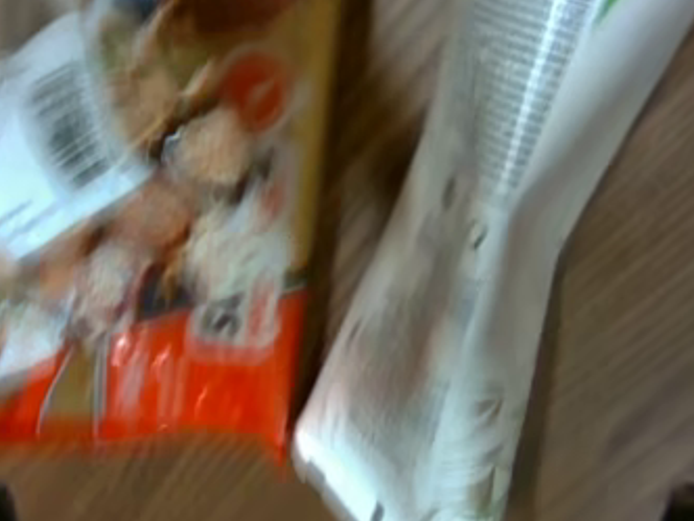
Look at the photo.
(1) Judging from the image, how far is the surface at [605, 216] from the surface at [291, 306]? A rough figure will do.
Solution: Looks like 0.08 m.
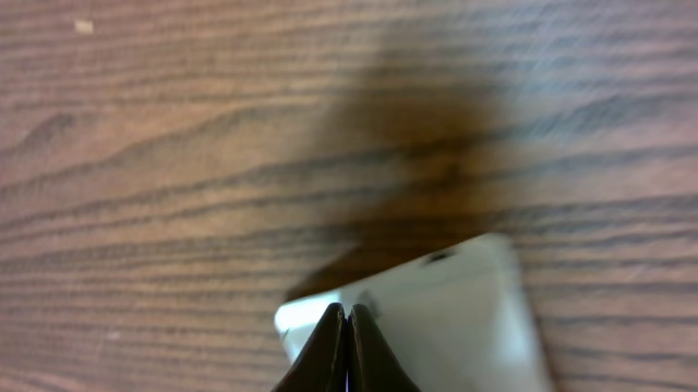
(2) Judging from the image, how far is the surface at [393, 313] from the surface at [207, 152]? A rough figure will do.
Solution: Looks like 0.08 m.
